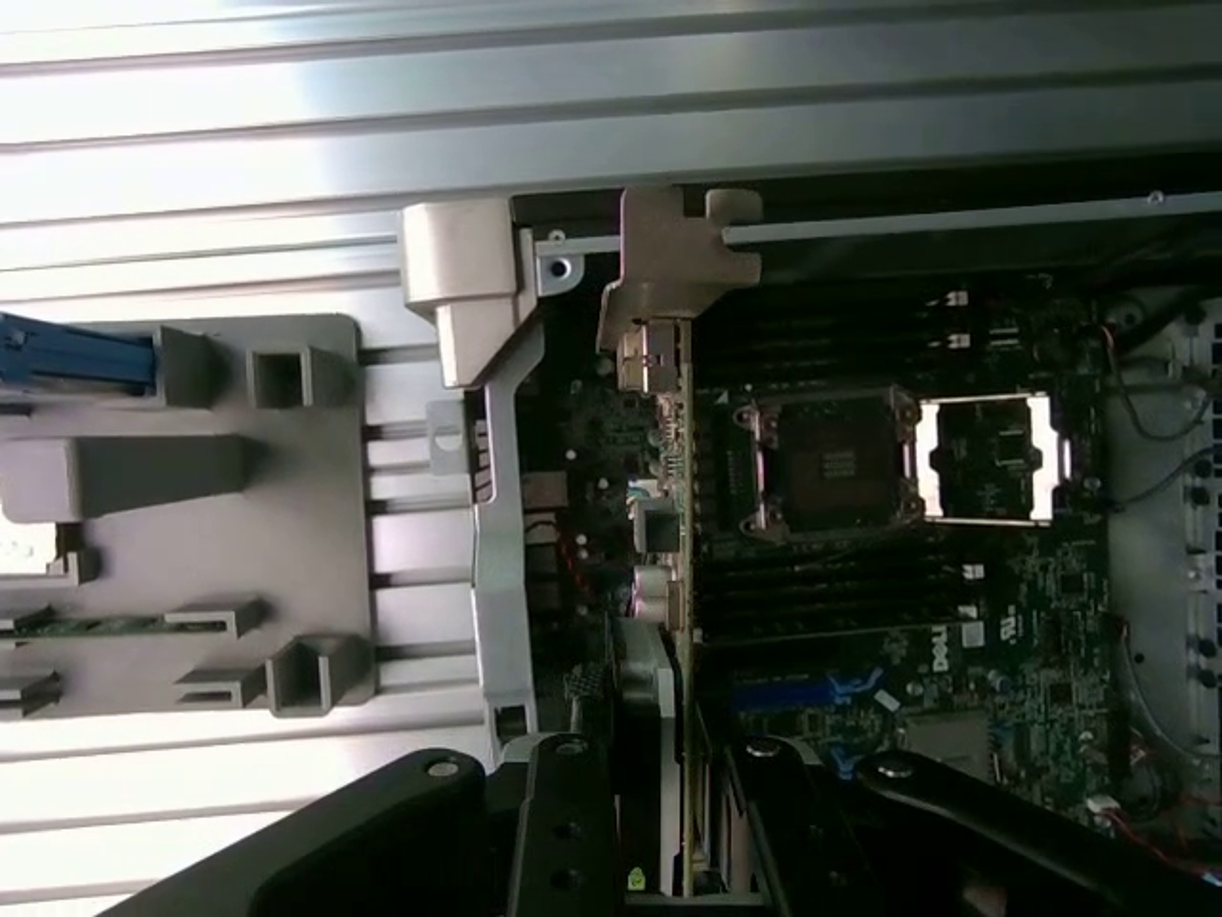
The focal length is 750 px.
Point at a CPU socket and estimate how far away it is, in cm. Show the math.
Position in the image: (833, 449)
Edges: (755, 472), (915, 458)
Span in the image = √((915 - 755)² + (472 - 458)²) = 161 px
Physical span ≈ 8.2 cm
Distance from the camera = focal length × physical span / span in the image = 750 × 8.2 / 161 = 38.2 cm
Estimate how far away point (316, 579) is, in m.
0.399
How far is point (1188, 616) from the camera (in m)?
0.409
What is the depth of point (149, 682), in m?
0.398
